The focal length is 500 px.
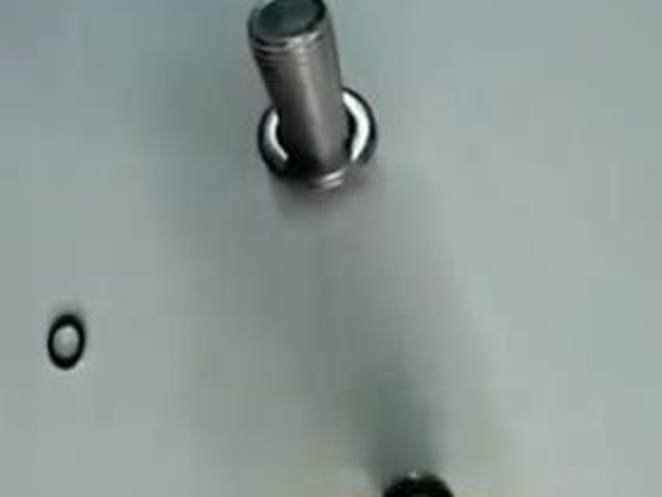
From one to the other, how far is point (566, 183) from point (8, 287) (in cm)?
20.4

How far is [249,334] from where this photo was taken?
14.7 cm

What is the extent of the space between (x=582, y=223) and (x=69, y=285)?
0.569 feet

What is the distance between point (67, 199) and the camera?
173 mm

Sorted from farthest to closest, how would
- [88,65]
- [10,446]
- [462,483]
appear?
[88,65]
[10,446]
[462,483]

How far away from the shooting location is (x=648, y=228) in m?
0.141

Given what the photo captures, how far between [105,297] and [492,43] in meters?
0.165

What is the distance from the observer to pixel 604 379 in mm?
128

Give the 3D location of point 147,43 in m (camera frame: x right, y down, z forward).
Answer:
(-0.080, -0.088, 0.194)

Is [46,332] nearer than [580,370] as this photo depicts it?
No

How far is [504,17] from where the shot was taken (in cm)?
17.6

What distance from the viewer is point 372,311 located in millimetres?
144

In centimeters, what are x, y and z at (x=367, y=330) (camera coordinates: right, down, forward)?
(1.0, 2.3, 14.3)

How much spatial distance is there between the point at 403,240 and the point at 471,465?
6.9cm

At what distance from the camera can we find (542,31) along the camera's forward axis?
0.172m

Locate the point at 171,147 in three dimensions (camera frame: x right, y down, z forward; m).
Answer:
(-0.058, -0.036, 0.173)

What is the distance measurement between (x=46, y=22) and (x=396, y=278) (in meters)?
0.226

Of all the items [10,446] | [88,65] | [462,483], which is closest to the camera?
[462,483]

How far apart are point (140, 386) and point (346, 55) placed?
0.134 meters

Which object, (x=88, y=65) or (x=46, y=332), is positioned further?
(x=88, y=65)

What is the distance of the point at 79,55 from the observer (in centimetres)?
20.0

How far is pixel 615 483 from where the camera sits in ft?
0.384
